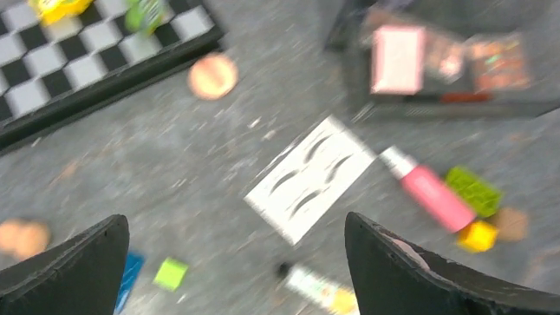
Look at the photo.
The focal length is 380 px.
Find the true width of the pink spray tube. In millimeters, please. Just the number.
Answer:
36
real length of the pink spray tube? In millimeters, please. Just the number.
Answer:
125
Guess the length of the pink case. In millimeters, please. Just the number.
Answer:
81
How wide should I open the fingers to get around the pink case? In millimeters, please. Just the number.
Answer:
57
